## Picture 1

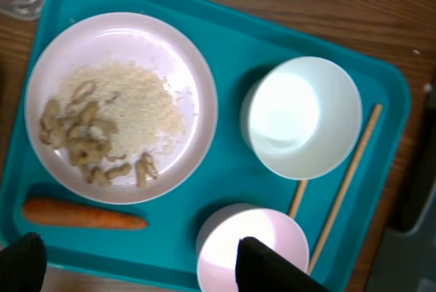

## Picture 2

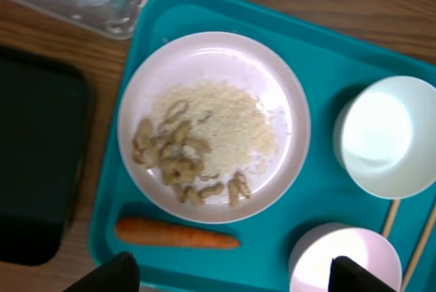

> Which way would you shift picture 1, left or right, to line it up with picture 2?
right
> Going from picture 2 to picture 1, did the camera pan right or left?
right
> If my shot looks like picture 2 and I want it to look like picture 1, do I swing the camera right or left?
right
